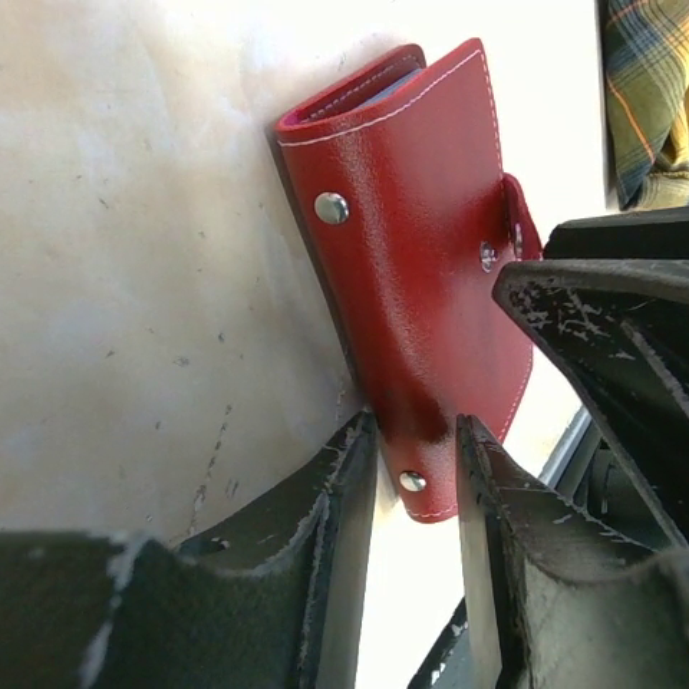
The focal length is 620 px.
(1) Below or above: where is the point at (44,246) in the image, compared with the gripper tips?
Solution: above
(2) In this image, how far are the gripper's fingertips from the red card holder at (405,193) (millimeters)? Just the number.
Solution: 55
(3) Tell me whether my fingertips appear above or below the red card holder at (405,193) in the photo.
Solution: below
